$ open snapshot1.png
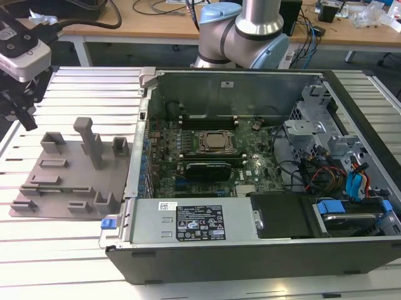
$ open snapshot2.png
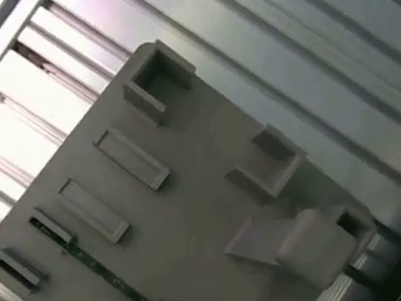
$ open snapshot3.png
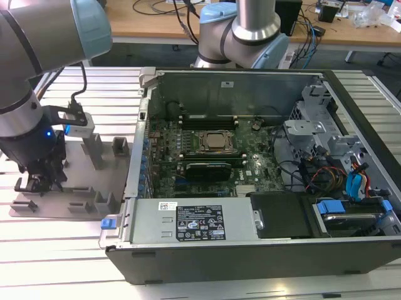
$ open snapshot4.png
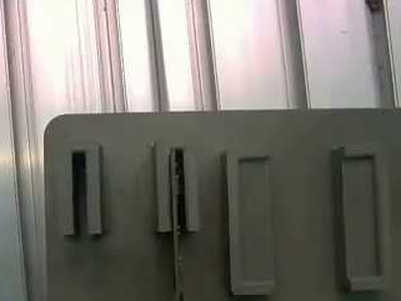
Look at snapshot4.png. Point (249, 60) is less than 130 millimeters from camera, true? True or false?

false

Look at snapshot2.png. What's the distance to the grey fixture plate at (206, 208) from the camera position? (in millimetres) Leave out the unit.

362

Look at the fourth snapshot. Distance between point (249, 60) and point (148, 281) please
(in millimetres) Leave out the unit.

105

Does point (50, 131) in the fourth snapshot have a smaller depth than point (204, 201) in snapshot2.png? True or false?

true

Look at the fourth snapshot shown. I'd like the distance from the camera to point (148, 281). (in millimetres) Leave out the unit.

196

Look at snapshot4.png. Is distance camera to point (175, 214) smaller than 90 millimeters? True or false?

false

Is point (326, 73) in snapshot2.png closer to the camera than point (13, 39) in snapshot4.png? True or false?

false

